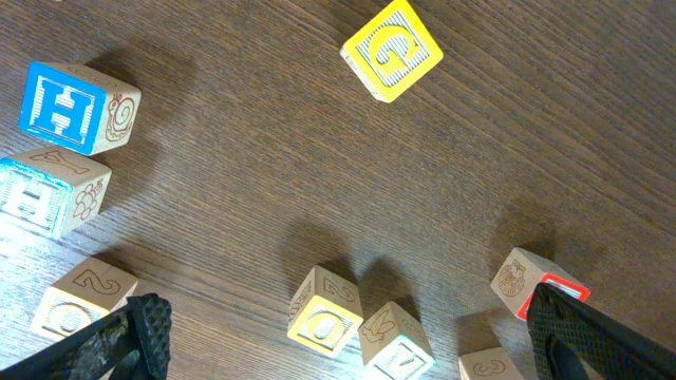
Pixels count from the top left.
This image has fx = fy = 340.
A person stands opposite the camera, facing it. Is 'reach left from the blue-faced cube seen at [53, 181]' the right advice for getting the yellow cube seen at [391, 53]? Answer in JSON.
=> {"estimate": "yes"}
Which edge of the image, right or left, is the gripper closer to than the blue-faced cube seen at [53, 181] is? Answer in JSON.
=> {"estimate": "right"}
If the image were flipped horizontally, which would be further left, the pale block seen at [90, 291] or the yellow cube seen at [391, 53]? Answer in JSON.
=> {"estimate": "the yellow cube"}
